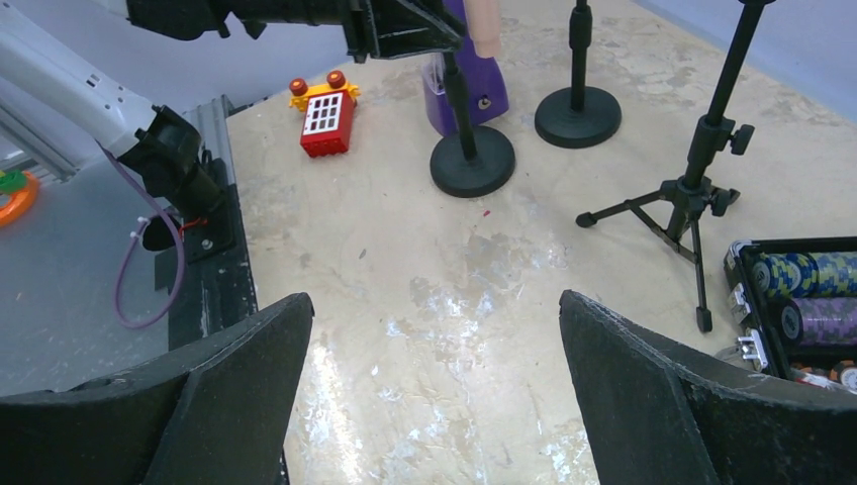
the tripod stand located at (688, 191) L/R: right
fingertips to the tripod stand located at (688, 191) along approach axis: 205 mm
